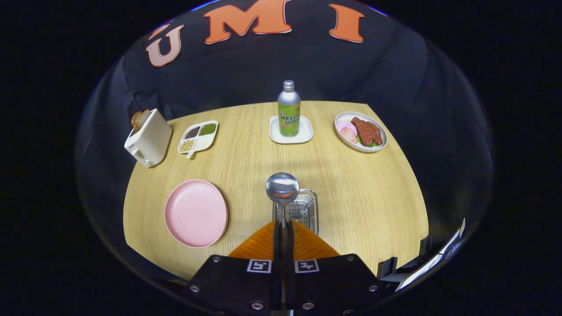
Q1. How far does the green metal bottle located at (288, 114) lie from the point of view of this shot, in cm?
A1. About 34.7 centimeters

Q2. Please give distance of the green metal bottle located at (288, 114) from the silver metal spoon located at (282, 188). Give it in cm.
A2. About 26.0 centimeters

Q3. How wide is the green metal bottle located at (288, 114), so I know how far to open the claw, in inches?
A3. About 2.2 inches

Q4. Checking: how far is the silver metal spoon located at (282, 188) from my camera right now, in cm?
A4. About 15.6 centimeters

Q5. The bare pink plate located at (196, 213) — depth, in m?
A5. About 0.299 meters

